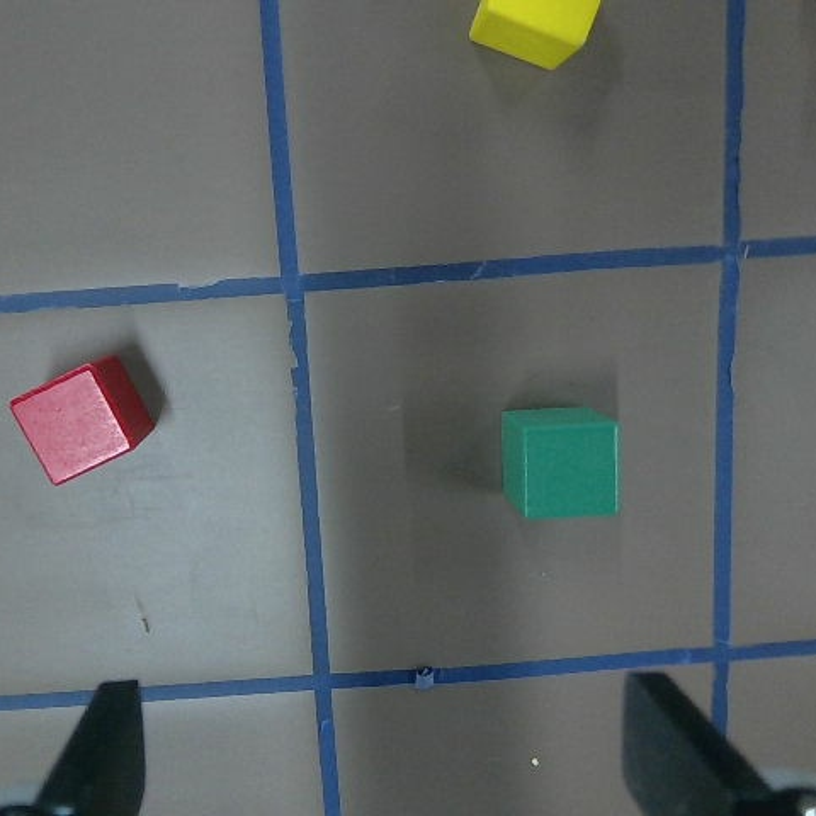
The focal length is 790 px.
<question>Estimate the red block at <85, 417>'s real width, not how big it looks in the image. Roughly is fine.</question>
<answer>Maybe 0.06 m.</answer>
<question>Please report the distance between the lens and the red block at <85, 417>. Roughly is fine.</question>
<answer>Approximately 0.40 m.</answer>
